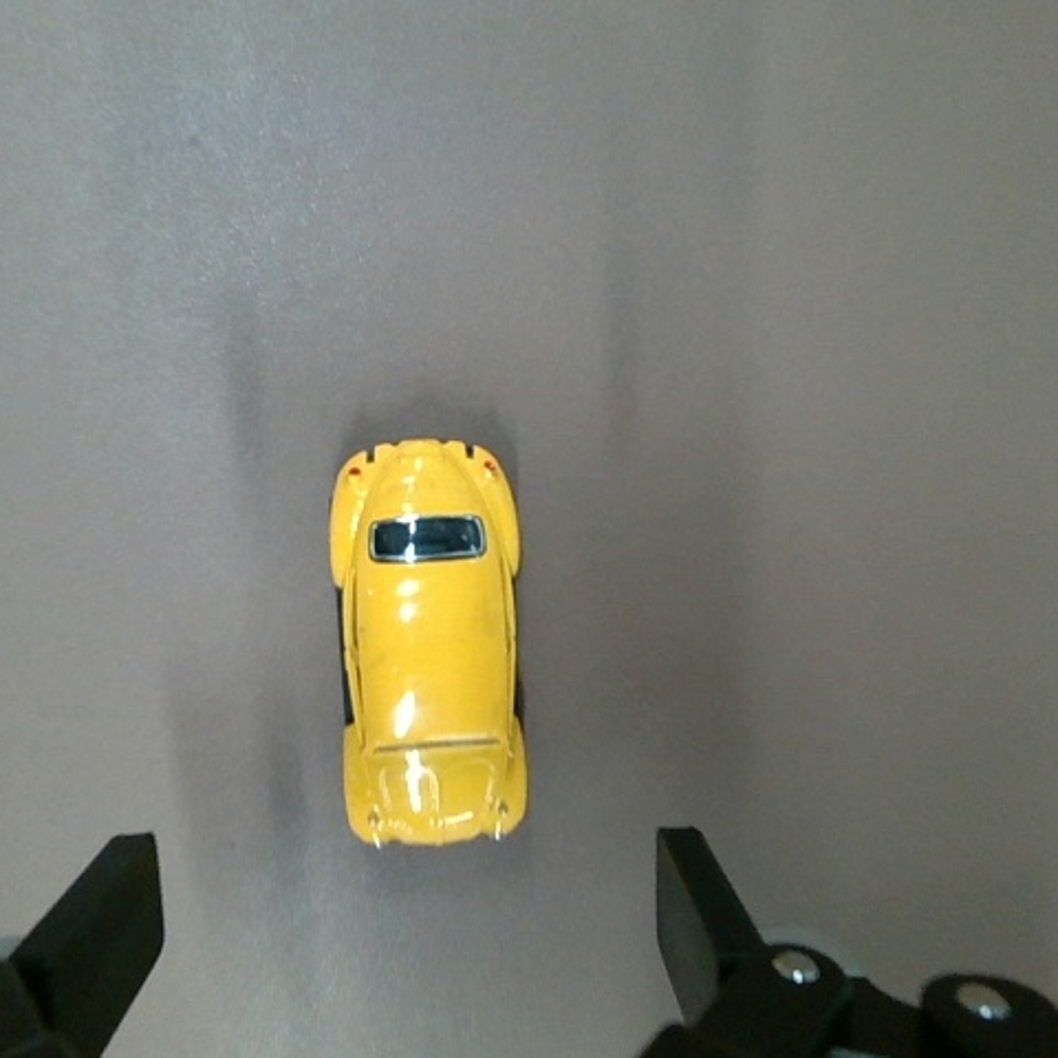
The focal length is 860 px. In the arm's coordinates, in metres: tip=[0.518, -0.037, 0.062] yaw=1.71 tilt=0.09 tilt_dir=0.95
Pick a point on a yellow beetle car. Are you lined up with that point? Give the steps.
Yellow beetle car: at (426, 644)
Where the gripper would land: (409, 748)
Offset right in the picture: about 0.005 m
Offset up in the picture: about 0.026 m
Picture right, in the arm's axes = (cos(yaw), sin(yaw)) = (cos(1.71), sin(1.71)) = (-0.139, 0.990)
Picture up, in the arm's axes = (-sin(yaw), cos(yaw)) = (-0.990, -0.139)
Move = offset right * picture right + offset up * picture up = 0.005 * (-0.139, 0.990) + 0.026 * (-0.990, -0.139) = (-0.026, 0.001) m
Target = tip + move = (0.518, -0.037) + (-0.026, 0.001) = (0.492, -0.036) m
Length of the move = sqrt((-0.026)^2 + 0.001^2) = 0.026 m
Lined up (within 0.02 m)? 0.026 >= 0.02, so no
